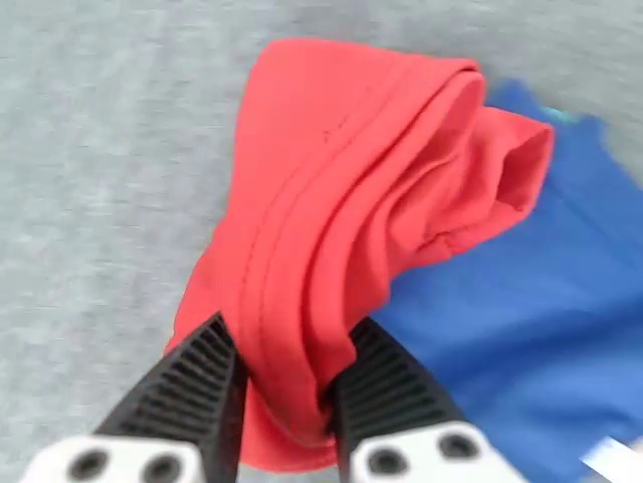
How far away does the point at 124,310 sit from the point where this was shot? 11.2 inches.
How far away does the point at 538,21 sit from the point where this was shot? 8.8 inches.
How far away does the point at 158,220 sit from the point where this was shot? 11.0 inches.
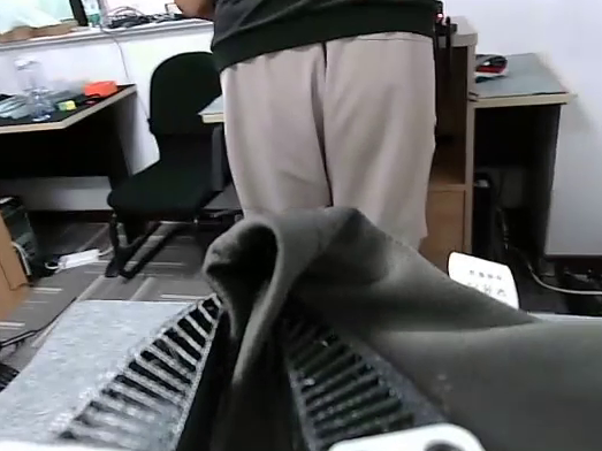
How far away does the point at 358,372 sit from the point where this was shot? 3.8 inches.
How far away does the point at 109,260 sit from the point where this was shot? 84.7 inches.
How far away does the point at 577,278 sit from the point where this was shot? 64.9 inches.
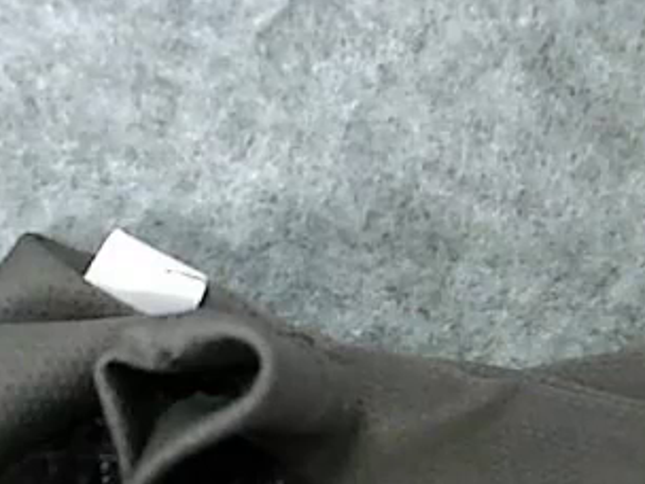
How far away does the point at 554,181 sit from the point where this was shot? 5.7 inches.
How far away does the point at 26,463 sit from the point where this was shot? 4.3 inches.
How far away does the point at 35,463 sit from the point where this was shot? 4.3 inches.
